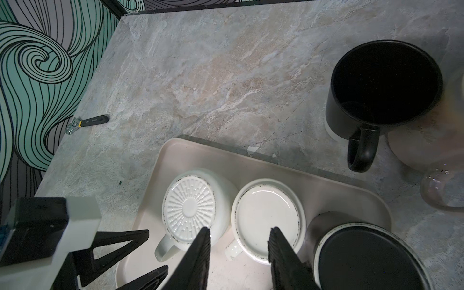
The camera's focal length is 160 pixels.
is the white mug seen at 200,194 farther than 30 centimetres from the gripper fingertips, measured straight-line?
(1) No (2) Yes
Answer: (1) No
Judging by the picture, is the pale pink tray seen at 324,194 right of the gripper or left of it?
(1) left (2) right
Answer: (2) right
